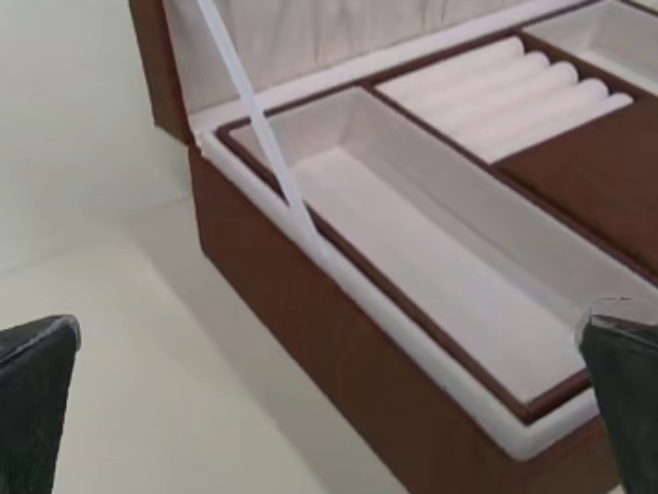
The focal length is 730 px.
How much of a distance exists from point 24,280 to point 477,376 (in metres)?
0.20

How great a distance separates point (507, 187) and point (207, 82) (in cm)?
12.3

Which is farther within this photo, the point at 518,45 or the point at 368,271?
the point at 518,45

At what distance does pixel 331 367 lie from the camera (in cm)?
23.3

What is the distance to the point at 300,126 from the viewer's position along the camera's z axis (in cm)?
28.5

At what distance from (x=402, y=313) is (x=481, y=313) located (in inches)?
1.17

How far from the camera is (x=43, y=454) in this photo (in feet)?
0.27

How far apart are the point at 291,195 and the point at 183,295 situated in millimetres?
88

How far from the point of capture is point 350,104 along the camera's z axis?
0.29 metres

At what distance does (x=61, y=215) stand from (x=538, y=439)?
0.780 ft

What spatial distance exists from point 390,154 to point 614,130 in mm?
77

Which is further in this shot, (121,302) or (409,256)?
(121,302)

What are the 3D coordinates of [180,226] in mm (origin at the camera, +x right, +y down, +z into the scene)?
(-66, -9, 318)

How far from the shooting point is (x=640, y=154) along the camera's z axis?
251mm

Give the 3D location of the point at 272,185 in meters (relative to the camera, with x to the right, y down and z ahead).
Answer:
(-0.019, -0.020, 0.236)

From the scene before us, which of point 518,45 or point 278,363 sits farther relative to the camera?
point 518,45

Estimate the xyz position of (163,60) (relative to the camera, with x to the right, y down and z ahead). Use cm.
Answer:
(-5.7, -6.5, 25.1)

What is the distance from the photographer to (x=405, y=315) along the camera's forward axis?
0.19 metres

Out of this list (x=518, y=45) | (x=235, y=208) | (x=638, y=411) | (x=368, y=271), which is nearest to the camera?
(x=638, y=411)

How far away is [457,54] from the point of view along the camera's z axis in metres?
0.31

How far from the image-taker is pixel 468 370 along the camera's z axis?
0.587 ft

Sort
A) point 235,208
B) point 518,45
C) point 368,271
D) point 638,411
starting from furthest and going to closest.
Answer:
1. point 518,45
2. point 235,208
3. point 368,271
4. point 638,411

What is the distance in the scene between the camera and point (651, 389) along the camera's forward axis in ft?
0.28
